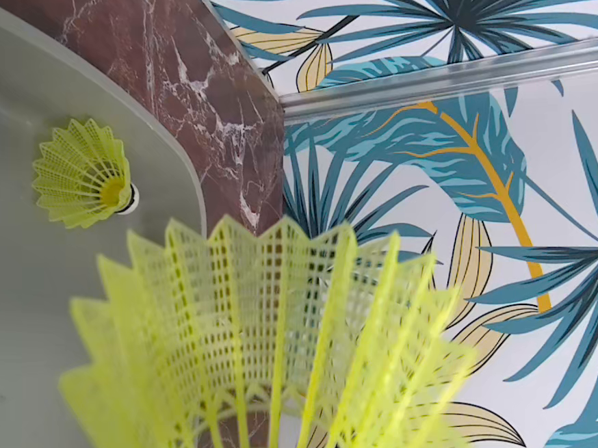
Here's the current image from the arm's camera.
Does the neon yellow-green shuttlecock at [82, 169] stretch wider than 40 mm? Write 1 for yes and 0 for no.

1

